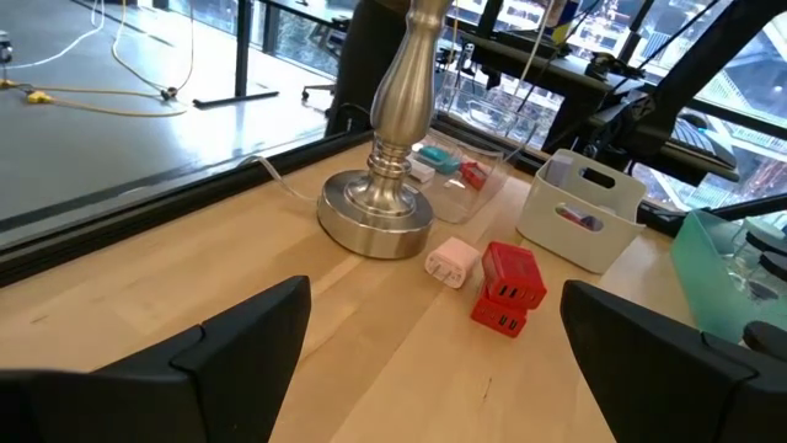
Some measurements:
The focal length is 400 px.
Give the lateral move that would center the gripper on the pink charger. Close to 4.3 centimeters right.
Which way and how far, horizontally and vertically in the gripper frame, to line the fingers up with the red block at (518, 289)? Move 9.3 centimeters right and 11.3 centimeters down.
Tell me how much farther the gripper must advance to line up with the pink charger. Roughly 26.3 centimeters ahead of the tips.
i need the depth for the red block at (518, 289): 34.2 centimeters or so.
